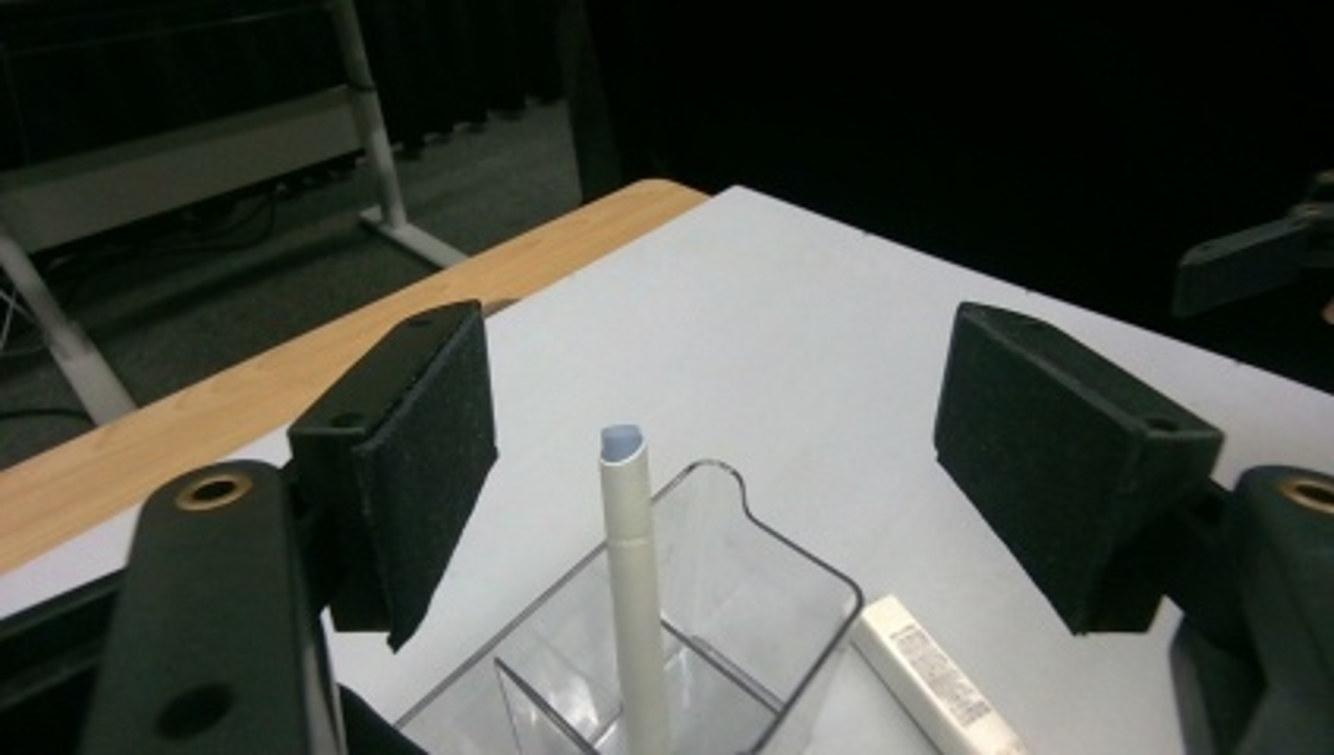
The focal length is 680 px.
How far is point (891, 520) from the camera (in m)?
0.32
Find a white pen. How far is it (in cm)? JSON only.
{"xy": [630, 599], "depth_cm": 18.2}
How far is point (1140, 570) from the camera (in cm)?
7.9
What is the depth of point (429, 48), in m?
2.18
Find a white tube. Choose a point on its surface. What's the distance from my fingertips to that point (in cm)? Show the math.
Where the fingertips would meet: pixel (729, 416), depth ≈ 11.2 cm
White tube: pixel (926, 668), depth ≈ 24.2 cm
Ahead = object depth - fingertip depth = 24.2 - 11.2 = 13.0 cm
Right of the fingertips ≈ 8.3 cm
Down from the fingertips ≈ 9.8 cm
Total distance = √(ahead² + right² + down²) = √(13.0² + 8.3² + 9.8²) = 18.3 cm
